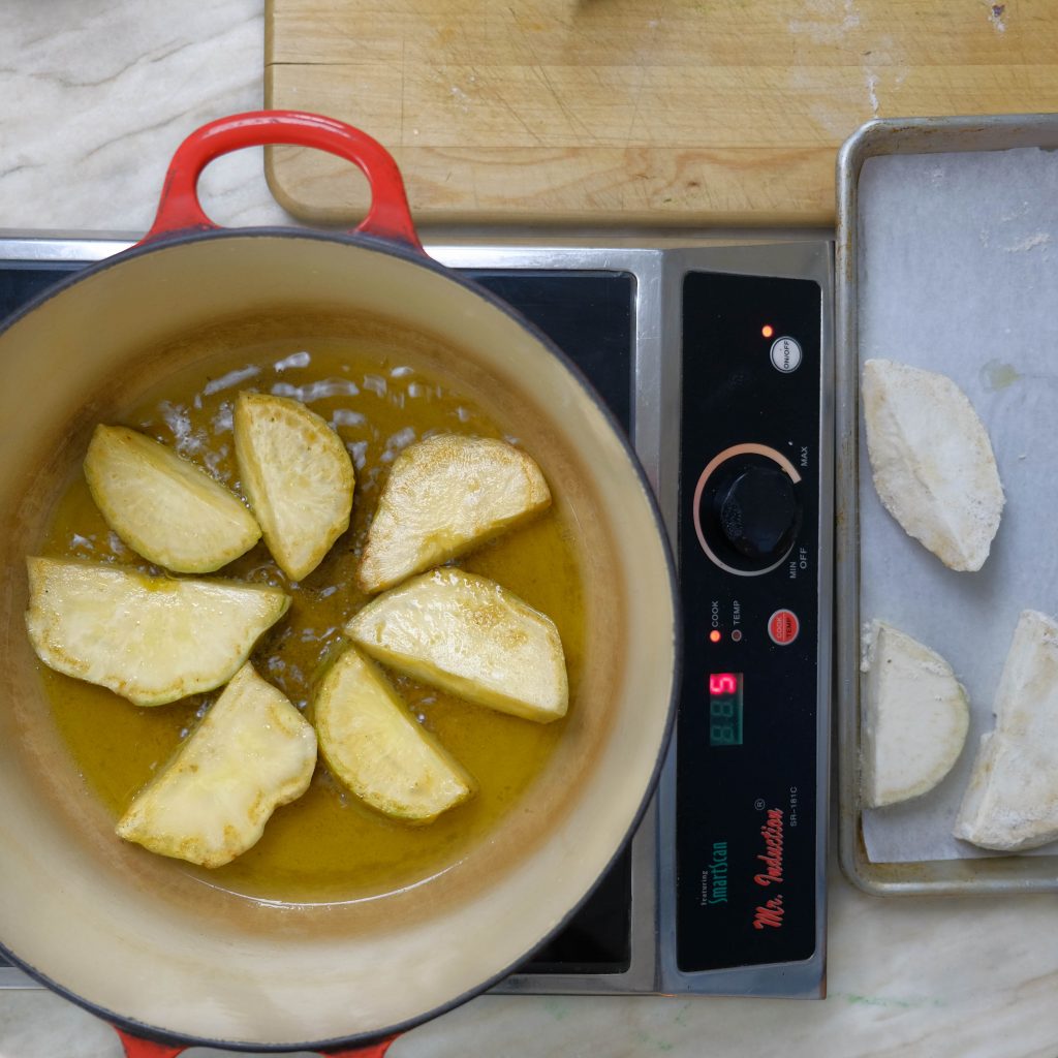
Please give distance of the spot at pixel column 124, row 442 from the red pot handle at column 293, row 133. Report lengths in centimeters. Approximately 15.5 cm.
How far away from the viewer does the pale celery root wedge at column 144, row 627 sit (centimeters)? Its depth is about 63.2 cm.
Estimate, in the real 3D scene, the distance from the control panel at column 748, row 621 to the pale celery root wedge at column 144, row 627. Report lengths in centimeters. Estimated: 25.8 cm.
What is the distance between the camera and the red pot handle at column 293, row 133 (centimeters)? It's roughly 56.9 cm from the lens.
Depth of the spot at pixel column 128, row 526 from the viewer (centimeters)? The spot at pixel column 128, row 526 sits about 63.4 cm away.
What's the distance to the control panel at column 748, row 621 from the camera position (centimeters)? Depth: 65.2 cm.
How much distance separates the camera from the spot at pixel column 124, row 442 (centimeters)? The spot at pixel column 124, row 442 sits about 63.6 cm away.
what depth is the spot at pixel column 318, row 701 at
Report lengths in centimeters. Maybe 63.3 cm.
